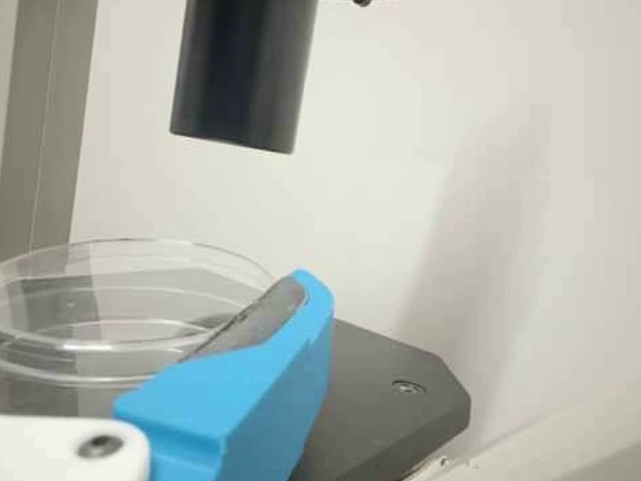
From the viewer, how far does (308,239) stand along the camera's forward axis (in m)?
0.358

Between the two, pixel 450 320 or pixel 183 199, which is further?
pixel 183 199

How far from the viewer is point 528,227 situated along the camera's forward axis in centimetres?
31.3

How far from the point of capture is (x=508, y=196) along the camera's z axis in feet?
1.035

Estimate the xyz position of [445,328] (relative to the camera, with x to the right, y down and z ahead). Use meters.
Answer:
(0.071, 0.050, 0.333)

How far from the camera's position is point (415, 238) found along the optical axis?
0.337 metres

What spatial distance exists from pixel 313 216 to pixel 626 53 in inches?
7.28

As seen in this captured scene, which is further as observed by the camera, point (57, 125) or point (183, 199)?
point (183, 199)

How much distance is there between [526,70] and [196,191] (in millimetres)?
210

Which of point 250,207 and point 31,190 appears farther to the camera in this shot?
point 250,207

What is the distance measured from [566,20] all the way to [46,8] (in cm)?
25.9

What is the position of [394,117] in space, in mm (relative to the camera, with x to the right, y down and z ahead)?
(43, -71, 337)

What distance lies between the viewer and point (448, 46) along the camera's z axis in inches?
12.73

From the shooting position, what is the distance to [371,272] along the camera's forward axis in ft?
1.139

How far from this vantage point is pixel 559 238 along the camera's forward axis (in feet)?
1.008

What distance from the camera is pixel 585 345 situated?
0.307 m

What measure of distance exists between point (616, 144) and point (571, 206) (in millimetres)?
36
